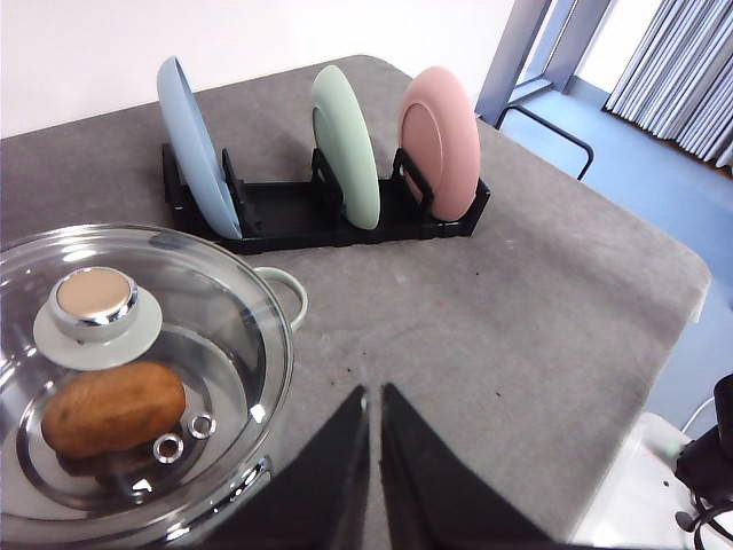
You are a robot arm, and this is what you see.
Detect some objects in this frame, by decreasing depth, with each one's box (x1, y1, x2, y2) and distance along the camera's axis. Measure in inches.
1. black dish rack: [163, 143, 490, 254]; 27.0 in
2. pink plate: [399, 66, 480, 221]; 25.2 in
3. green plate: [312, 65, 380, 229]; 22.0 in
4. blue plate: [157, 56, 242, 239]; 19.6 in
5. sweet potato: [41, 361, 186, 458]; 14.3 in
6. glass pot lid: [0, 226, 293, 547]; 11.7 in

